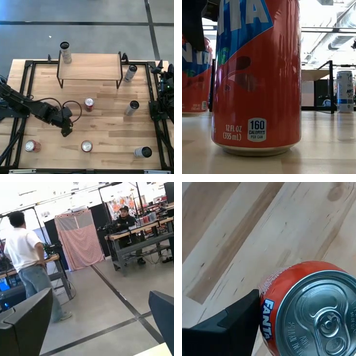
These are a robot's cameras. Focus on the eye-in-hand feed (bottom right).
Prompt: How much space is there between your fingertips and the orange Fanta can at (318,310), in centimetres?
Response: About 3 centimetres straight-line.

